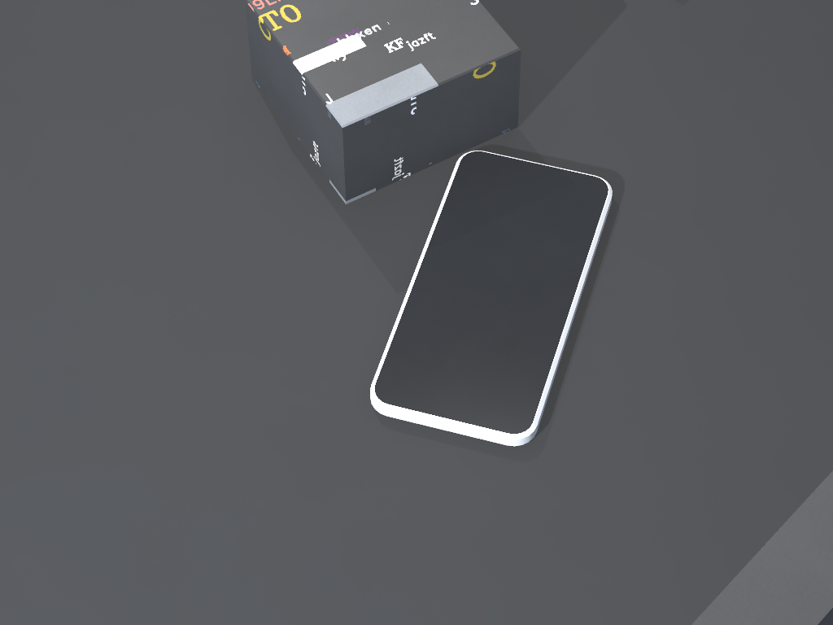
How far from the camera would you say the phone near (x=493, y=299) is? Reply in plain English.
Maybe 1080 millimeters.
distance camera the box near (x=384, y=82)
Reply in plain English.
I'd estimate 1097 millimeters.
does the spot at (x=386, y=357) exceed 700 millimeters in distance from the camera
Yes.
What's the depth to the spot at (x=393, y=123)? Reply in plain English.
Looks like 1099 millimeters.
Where along the depth axis is the spot at (x=126, y=28), counting from the camera? Reply in plain English.
I'd say 1197 millimeters.
Is the spot at (x=6, y=421) out past 2000 millimeters from the camera?
No.
What's the length of the vector from the phone near (x=493, y=299) to the box near (x=384, y=82)? Reply in plain English.
My estimate is 113 millimeters.
